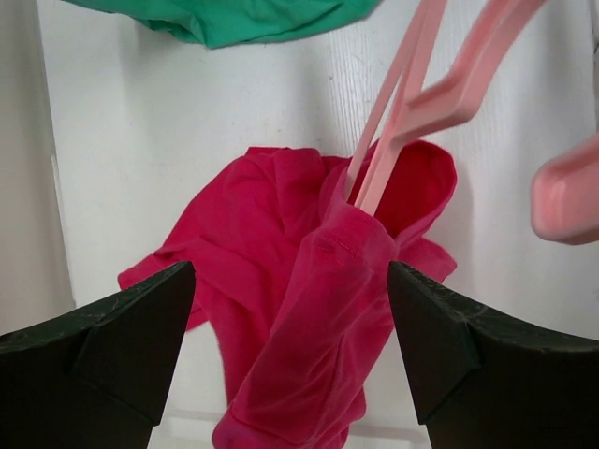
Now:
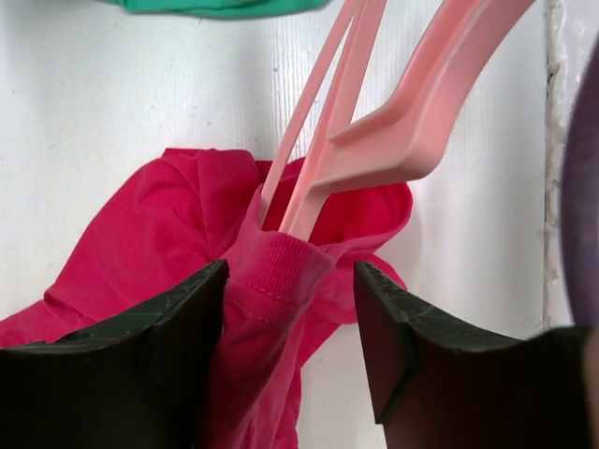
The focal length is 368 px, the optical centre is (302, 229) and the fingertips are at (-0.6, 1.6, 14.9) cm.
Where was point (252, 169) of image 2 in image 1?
[319, 164]
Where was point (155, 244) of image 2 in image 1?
[239, 226]
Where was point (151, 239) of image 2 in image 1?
[235, 221]
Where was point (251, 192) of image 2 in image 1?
[319, 182]
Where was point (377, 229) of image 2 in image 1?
[427, 210]
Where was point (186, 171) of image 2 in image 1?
[265, 167]
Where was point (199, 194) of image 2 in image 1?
[276, 185]
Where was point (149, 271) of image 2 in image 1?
[234, 247]
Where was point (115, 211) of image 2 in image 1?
[208, 196]
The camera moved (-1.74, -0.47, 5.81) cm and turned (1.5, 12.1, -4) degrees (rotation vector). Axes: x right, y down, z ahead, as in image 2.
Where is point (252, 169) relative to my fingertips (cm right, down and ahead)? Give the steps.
Same point in image 1: (319, 164)
Lens distortion: small
Without the rotation = (319, 164) rotated by (-1.5, -12.1, 4) degrees = (245, 172)
Parallax in x = 245 - 252 = -7 px, too small to triangulate
Estimated depth ≈ 33.4 cm
Right of the camera = (x - centre x) · depth / focal length = (252 - 302) · 33.4 / 368 = -4.5 cm
Down from the camera = (y - centre y) · depth / focal length = (169 - 229) · 33.4 / 368 = -5.4 cm
Offset = (right, down, depth) - fingertips = (-4.5, -5.4, 33.4) - (-0.6, 1.6, 14.9) = (-3.9, -7.0, 18.5) cm
Between the fingers? no
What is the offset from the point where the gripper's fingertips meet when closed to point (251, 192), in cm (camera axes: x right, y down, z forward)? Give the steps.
Same point in image 1: (319, 182)
Lens distortion: small
Without the rotation = (319, 182) rotated by (-1.5, -12.1, 4) degrees = (244, 190)
Parallax in x = 244 - 251 = -7 px, too small to triangulate
Estimated depth ≈ 32.9 cm
Right of the camera = (x - centre x) · depth / focal length = (251 - 302) · 32.9 / 368 = -4.6 cm
Down from the camera = (y - centre y) · depth / focal length = (192 - 229) · 32.9 / 368 = -3.3 cm
Offset = (right, down, depth) - fingertips = (-4.6, -3.3, 32.9) - (-0.6, 1.6, 14.9) = (-4.0, -4.9, 18.0) cm
Between the fingers? no
